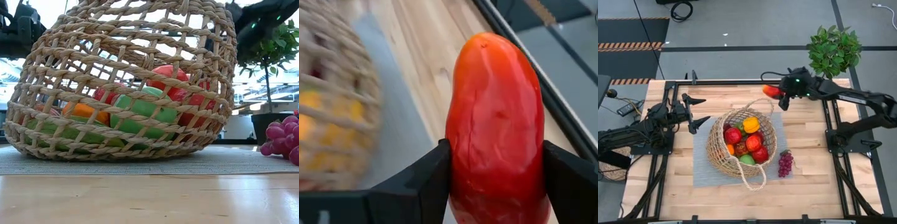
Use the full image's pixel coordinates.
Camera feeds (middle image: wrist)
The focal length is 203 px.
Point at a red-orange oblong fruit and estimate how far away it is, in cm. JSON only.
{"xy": [496, 124], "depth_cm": 9.0}
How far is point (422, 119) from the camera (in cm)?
31.7
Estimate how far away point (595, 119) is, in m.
1.336
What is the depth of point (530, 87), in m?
0.096
